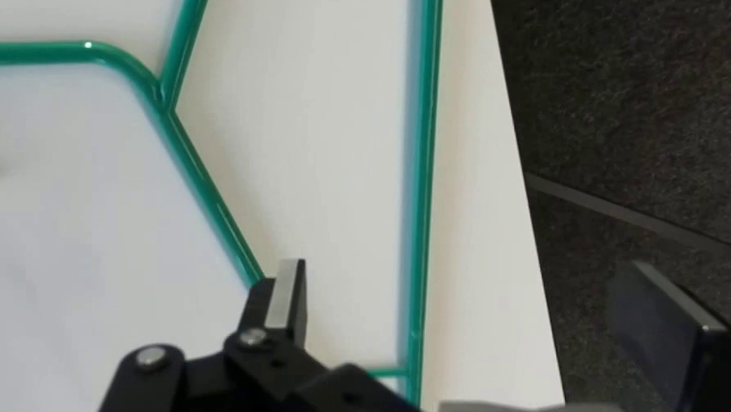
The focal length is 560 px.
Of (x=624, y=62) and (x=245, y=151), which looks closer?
(x=245, y=151)

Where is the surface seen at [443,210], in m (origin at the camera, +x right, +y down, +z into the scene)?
(0.038, 0.002, 0.279)

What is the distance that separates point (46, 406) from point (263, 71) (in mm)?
213

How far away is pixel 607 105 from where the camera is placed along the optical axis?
1.083m

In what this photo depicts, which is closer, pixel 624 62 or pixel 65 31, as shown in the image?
pixel 65 31

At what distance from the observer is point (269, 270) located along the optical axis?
28.0cm

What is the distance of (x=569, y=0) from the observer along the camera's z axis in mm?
1005

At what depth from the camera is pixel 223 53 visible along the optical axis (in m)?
0.242

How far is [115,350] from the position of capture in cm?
28.6

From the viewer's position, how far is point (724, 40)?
1.073 meters

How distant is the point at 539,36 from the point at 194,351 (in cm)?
91.5

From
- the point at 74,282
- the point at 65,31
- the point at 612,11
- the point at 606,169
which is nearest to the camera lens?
the point at 65,31

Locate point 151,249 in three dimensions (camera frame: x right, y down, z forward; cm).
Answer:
(-10.4, 2.1, 26.9)

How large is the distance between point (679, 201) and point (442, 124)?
3.601ft

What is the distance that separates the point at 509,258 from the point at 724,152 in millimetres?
1084

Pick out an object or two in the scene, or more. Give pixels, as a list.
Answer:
- green clothing hanger (426, 161)

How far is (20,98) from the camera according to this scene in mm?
238

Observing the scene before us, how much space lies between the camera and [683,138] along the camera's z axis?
3.708 ft
